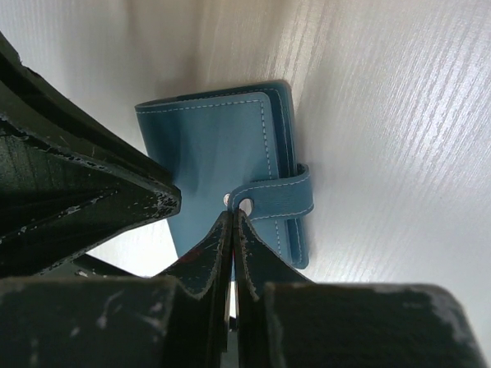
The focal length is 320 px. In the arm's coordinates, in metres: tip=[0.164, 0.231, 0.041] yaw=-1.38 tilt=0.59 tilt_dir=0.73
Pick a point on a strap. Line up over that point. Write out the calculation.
Strap: at (279, 199)
Going straight down, the gripper lands at: (254, 188)
Error right in the picture ≈ 0.019 m
Error up in the picture ≈ 0.007 m, after correcting for the viewing angle (in raw pixels, the point is below the landing spot)
Picture right, in the arm's axes = (cos(yaw), sin(yaw)) = (cos(-1.38), sin(-1.38)) = (0.190, -0.982)
Picture up, in the arm's axes = (-sin(yaw), cos(yaw)) = (0.982, 0.190)
Move = error right · picture right + error up · picture up = 0.019 · (0.190, -0.982) + 0.007 · (0.982, 0.190) = (0.010, -0.017) m
Goal = tip + move = (0.164, 0.231) + (0.010, -0.017) = (0.174, 0.214) m
Length of the move = √(0.010² + (-0.017)²) = 0.01972 m
Lined up before moving (within 0.02 m)? 0.01972 < 0.02, so yes
